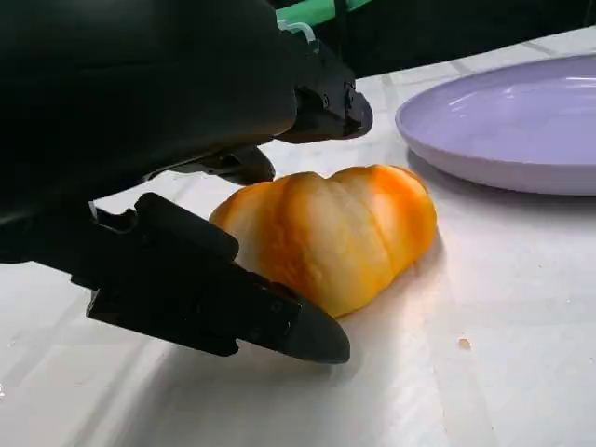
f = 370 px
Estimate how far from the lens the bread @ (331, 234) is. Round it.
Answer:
13 cm
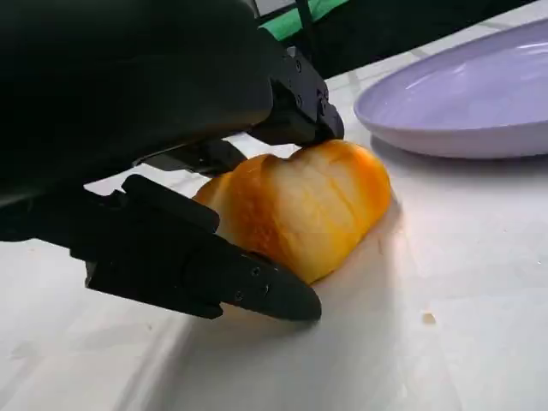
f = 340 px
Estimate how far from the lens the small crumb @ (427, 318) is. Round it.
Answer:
11 cm
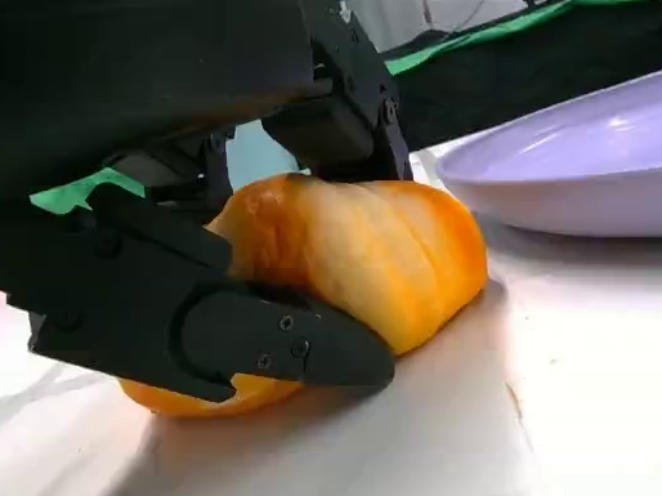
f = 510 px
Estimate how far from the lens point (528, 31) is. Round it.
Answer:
71 cm
